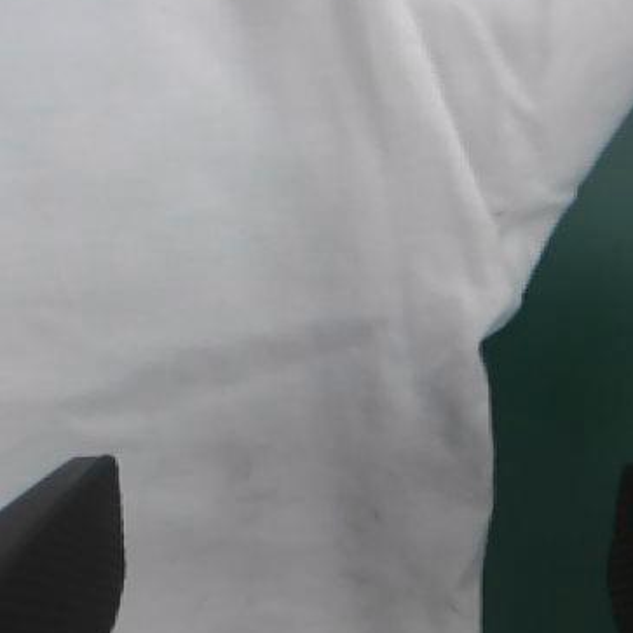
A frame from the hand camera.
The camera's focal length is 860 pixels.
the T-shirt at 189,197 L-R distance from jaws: 3.2 cm left.
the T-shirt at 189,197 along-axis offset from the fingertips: 4.8 cm.
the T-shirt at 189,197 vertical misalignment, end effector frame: 3.5 cm up.
